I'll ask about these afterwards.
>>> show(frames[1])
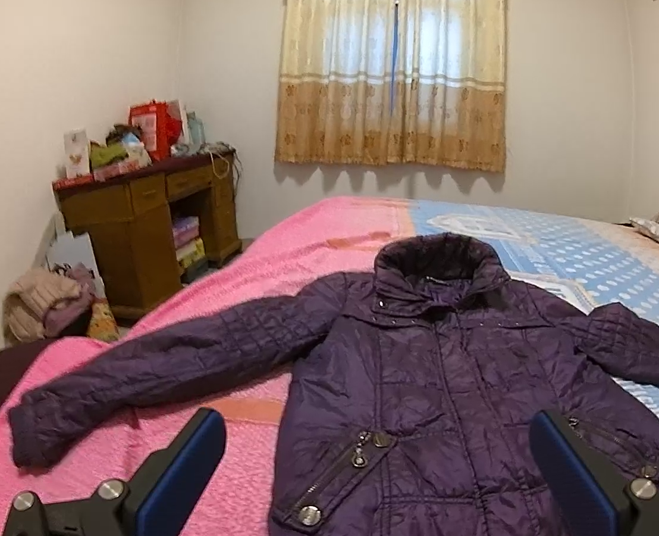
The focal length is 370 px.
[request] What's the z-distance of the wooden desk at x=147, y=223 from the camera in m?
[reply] I'd estimate 1.62 meters.
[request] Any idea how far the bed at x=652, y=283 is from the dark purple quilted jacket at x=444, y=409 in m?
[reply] My estimate is 0.82 meters.
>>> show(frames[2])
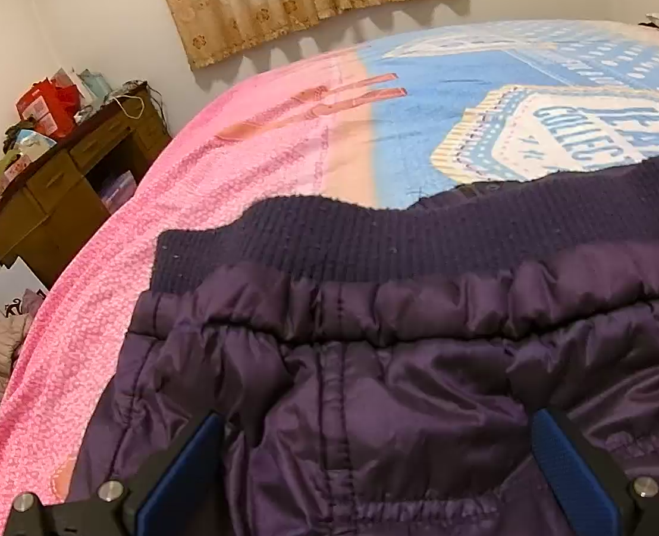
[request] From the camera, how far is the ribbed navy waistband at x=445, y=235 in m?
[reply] Somewhere near 0.15 meters.
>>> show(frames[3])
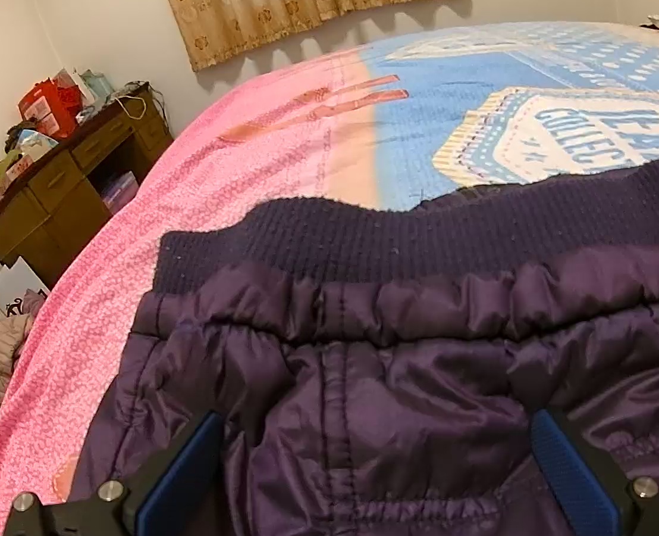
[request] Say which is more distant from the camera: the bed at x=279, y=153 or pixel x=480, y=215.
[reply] The bed at x=279, y=153, I'd say.
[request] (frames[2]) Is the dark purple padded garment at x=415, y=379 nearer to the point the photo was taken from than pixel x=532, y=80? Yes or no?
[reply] Yes.
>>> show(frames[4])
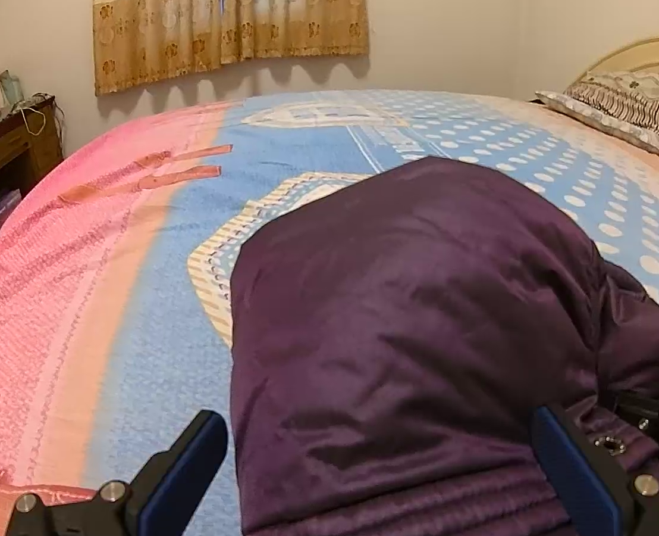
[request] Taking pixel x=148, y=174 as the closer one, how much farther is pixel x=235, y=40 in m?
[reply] Close to 1.06 meters.
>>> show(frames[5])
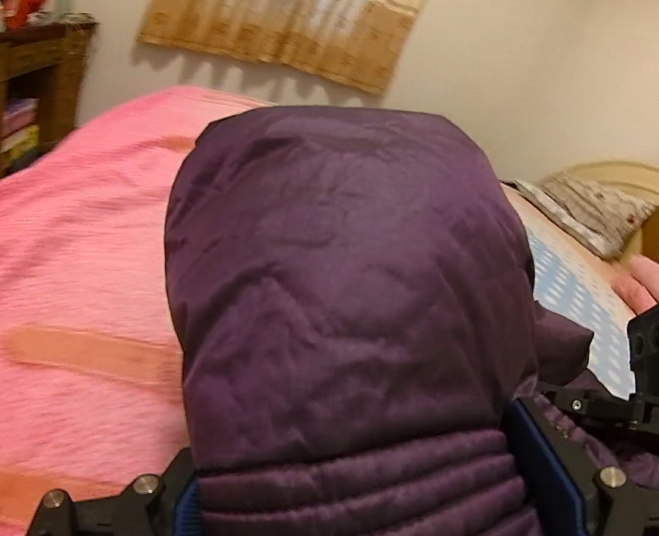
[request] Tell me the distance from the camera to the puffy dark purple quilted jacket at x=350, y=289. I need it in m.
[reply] The depth is 0.08 meters.
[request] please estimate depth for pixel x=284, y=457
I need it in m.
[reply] Around 0.06 meters.
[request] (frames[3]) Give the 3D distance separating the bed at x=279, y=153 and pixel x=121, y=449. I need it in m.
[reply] Close to 0.31 meters.
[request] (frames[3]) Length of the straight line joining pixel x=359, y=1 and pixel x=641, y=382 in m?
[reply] That's roughly 1.94 meters.
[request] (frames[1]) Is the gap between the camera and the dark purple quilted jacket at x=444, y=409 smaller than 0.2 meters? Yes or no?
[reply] No.
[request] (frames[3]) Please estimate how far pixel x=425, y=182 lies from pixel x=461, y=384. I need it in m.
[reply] The distance is about 0.20 meters.
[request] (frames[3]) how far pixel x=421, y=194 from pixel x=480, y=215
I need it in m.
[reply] That's roughly 0.12 meters.
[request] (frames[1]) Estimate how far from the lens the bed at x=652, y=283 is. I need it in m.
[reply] Around 0.69 meters.
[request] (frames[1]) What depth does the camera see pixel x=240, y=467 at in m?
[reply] Looks like 0.31 meters.
